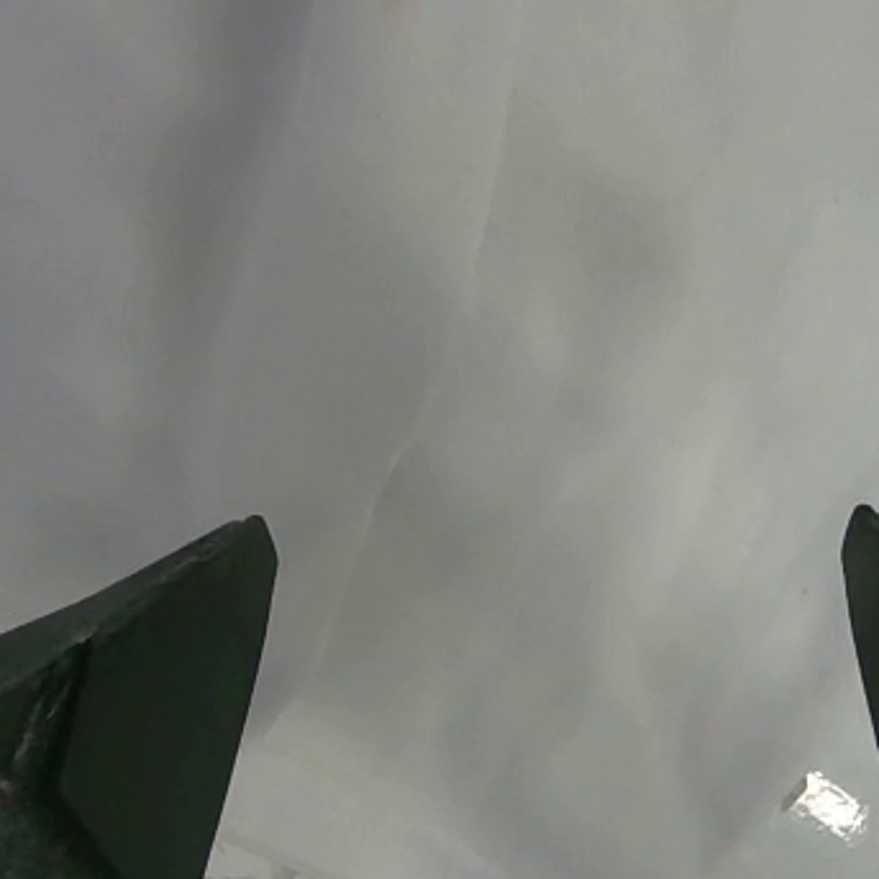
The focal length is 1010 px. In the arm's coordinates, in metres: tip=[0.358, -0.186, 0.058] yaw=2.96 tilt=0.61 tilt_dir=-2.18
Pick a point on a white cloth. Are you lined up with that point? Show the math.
White cloth: pixel (534, 198)
Going straight down, the gripper lands at: (485, 432)
Offset right in the picture ≈ 0.010 m
Offset up in the picture ≈ 0.044 m
Picture right, in the arm's axes = (cos(yaw), sin(yaw)) = (cos(2.96), sin(2.96)) = (-0.984, 0.181)
Picture up, in the arm's axes = (-sin(yaw), cos(yaw)) = (-0.181, -0.984)
Move = offset right * picture right + offset up * picture up = 0.010 * (-0.984, 0.181) + 0.044 * (-0.181, -0.984) = (-0.018, -0.041) m
New position = tip + move = (0.358, -0.186) + (-0.018, -0.041) = (0.340, -0.227) m
Length of the move = sqrt((-0.018)^2 + (-0.041)^2) = 0.045 m
Lined up (within 0.02 m)? 0.045 >= 0.02, so no
